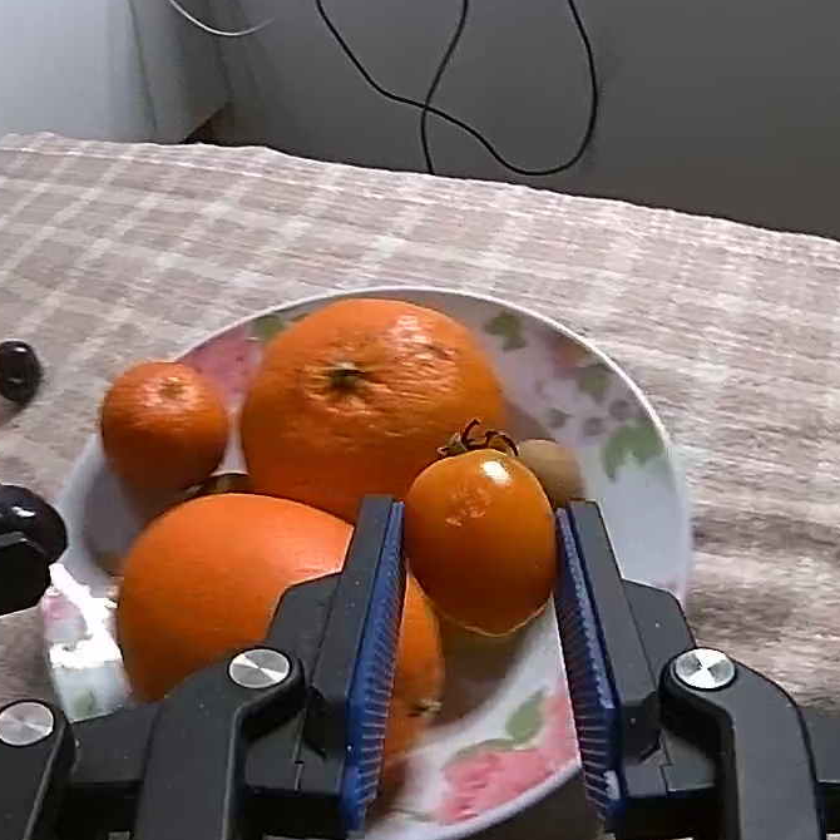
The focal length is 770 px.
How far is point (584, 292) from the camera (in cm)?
29.9
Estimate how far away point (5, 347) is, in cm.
28.1
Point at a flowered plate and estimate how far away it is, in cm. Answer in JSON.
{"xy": [497, 749], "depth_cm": 15.5}
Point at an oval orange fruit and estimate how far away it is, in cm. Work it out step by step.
Position in the image: (356, 398)
Edges: (251, 480), (461, 326)
Size in the image = sqrt((461 - 251)**2 + (480 - 326)**2) = 260 px
Real size ~ 6.8 cm
Depth = focal length * real size / size in the image = 770 * 6.8 / 260 = 20.1 cm
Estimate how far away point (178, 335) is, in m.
0.305
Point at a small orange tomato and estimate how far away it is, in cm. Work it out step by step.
Position in the image: (475, 517)
Edges: (480, 450), (480, 633)
Size in the image = 633 - 450 = 183 px
Real size ~ 2.9 cm
Depth = focal length * real size / size in the image = 770 * 2.9 / 183 = 12.2 cm
